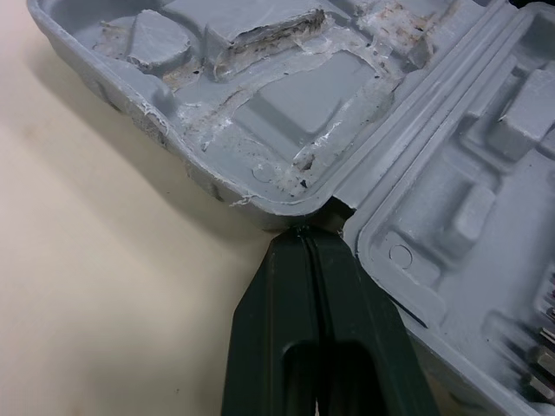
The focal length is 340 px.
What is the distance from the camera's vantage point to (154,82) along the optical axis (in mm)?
97

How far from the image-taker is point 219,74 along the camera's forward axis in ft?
0.393

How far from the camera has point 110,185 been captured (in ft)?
0.355

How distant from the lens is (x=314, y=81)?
12.6 cm

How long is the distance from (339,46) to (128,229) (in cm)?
10.9

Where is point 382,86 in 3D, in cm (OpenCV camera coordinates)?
(4.3, -4.9, 13.5)

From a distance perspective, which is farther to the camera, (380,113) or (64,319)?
(380,113)

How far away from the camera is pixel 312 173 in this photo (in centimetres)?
10.9

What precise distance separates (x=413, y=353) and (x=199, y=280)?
61 millimetres

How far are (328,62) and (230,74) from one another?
40 millimetres

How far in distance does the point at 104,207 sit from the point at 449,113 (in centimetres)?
11.7

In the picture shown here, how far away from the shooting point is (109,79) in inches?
3.54

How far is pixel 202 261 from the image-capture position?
0.331ft

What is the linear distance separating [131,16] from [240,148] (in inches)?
2.69

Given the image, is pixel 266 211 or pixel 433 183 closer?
pixel 266 211

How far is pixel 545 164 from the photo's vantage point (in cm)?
13.4

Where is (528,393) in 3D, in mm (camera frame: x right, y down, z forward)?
(66, 48, 87)

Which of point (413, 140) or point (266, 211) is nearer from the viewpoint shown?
point (266, 211)

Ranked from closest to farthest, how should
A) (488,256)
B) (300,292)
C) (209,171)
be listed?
1. (300,292)
2. (209,171)
3. (488,256)

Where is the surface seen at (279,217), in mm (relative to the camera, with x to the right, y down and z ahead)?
(1, 2, 84)

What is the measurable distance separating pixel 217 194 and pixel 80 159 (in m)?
0.052

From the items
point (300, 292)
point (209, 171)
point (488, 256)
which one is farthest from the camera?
point (488, 256)

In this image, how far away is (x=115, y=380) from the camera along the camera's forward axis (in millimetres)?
85
